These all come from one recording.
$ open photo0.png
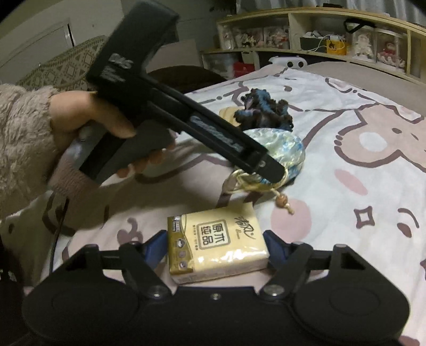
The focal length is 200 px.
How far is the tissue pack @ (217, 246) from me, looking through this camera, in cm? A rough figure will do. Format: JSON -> {"answer_cm": 12}
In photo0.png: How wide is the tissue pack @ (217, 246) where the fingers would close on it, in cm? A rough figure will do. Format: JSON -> {"answer_cm": 6}
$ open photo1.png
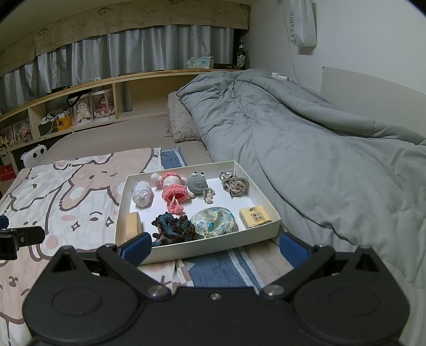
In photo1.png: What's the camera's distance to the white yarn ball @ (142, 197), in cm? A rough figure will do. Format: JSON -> {"answer_cm": 45}
